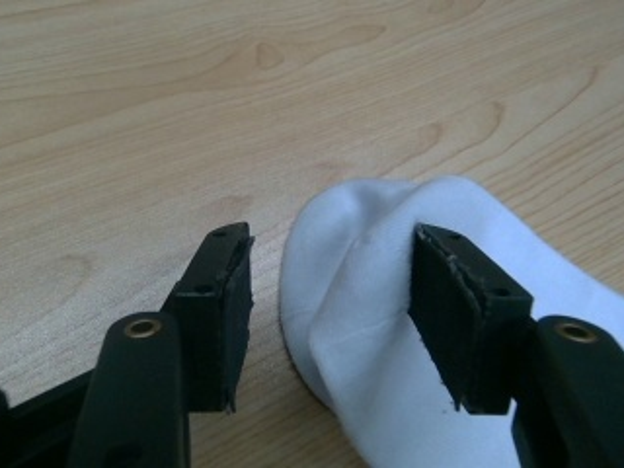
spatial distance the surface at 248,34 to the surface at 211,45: 1.7cm
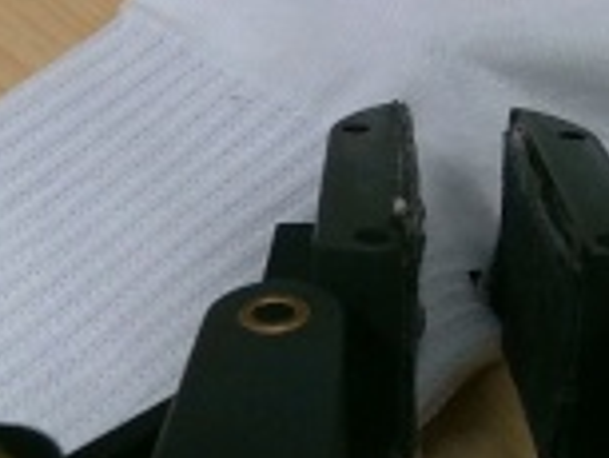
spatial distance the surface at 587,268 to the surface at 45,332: 6.3cm
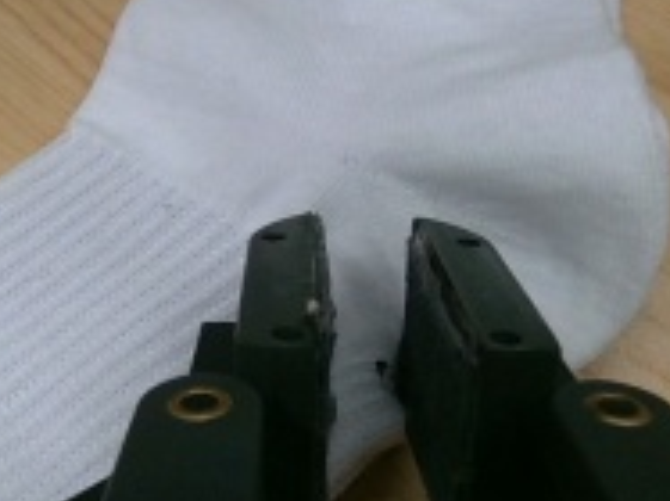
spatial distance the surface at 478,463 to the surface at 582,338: 3.5cm
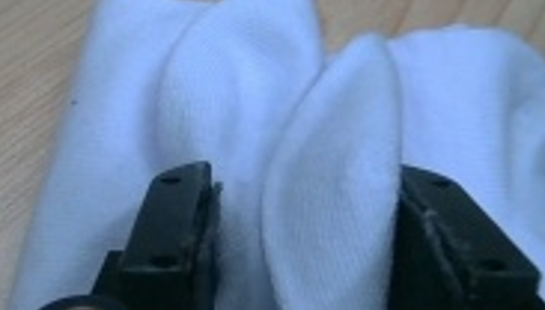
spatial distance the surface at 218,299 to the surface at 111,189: 2.6cm
